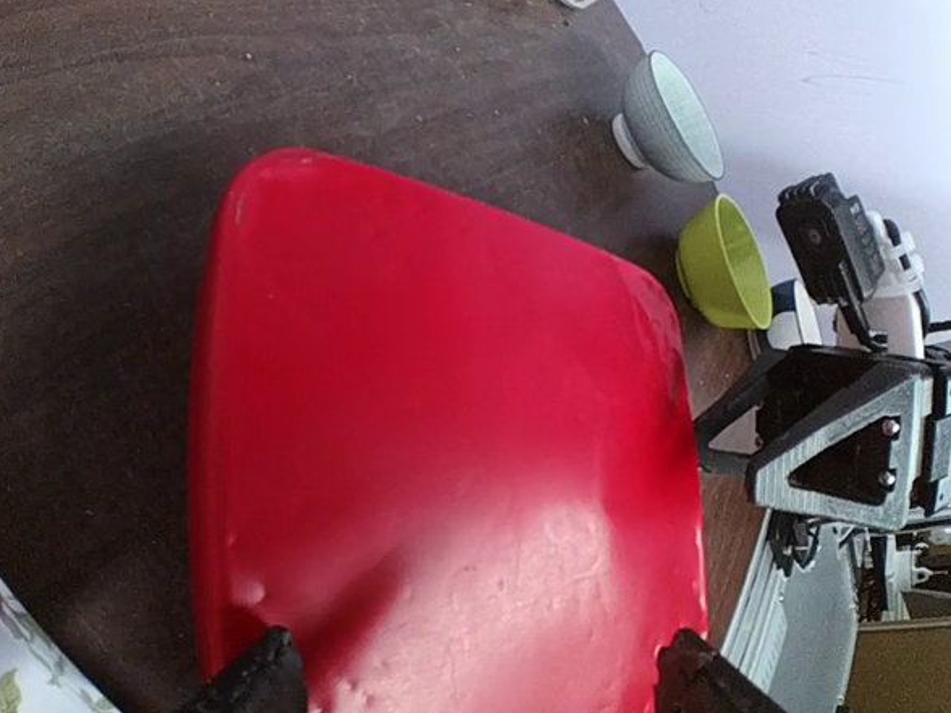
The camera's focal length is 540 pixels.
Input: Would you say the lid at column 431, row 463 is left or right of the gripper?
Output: left
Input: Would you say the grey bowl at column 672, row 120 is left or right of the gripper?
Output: right
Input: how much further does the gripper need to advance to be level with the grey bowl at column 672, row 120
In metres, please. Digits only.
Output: 0.307
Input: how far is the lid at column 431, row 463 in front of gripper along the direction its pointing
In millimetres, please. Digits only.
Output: 42
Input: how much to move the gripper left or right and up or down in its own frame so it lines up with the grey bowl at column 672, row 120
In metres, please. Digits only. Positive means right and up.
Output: [0.131, 0.113]
